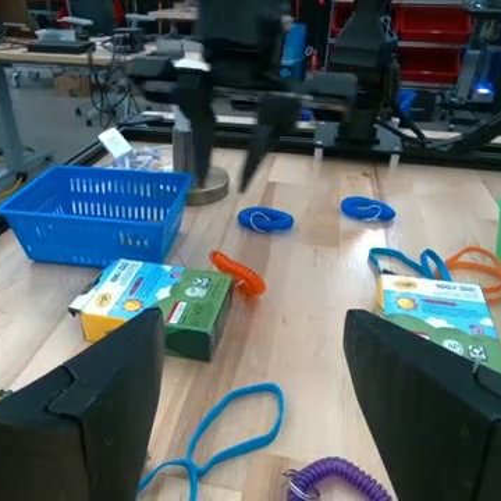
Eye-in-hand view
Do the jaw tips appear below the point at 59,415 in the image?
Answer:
No.
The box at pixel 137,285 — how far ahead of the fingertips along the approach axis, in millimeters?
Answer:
It's 218 millimeters.
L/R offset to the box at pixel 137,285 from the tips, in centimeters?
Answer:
Just about 7.1 centimeters to the left.
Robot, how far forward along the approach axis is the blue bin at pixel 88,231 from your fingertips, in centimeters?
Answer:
It's 26.6 centimeters.
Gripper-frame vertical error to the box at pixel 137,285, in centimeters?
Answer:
Move 8.4 centimeters down.
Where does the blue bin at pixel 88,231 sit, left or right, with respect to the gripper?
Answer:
It's left for the blue bin at pixel 88,231.
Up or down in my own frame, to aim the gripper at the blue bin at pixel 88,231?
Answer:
Move the gripper down.
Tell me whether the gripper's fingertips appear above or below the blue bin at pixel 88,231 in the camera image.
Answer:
In the camera image, the gripper's fingertips are below the blue bin at pixel 88,231.
